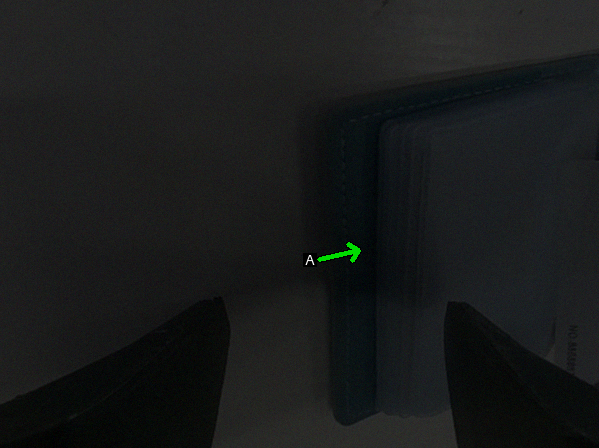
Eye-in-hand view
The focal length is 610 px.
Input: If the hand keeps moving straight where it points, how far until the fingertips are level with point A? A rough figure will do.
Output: 13 mm
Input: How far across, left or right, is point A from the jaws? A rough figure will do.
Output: 5 mm right
